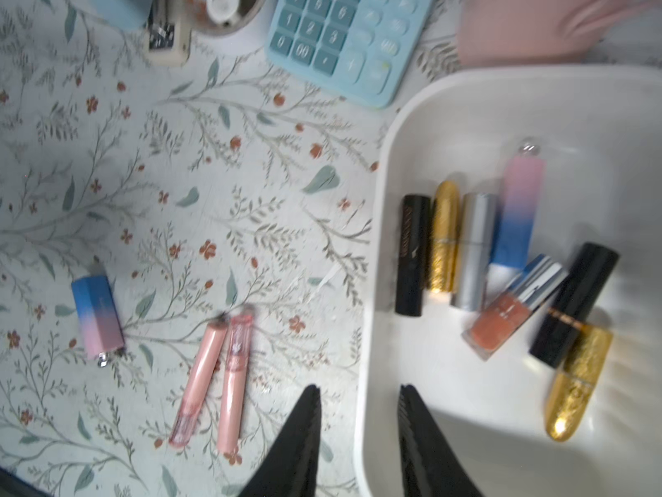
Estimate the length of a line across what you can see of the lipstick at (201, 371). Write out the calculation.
True size ≈ 11.2 cm
Opposite edges: (177, 448), (218, 319)
Size in pixels = √((218 − 177)² + (448 − 319)²) = 135 px
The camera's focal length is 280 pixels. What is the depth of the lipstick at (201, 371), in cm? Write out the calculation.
Distance from the camera = focal length × true size / size in pixels = 280 × 11.2 / 135 = 23.2 cm
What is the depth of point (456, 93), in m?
0.157
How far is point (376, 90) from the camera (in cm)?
21.3
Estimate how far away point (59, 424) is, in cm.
28.2
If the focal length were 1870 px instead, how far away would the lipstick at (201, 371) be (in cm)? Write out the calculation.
Distance from the camera = focal length × true size / size in pixels = 1870 × 11.2 / 135 = 155.1 cm
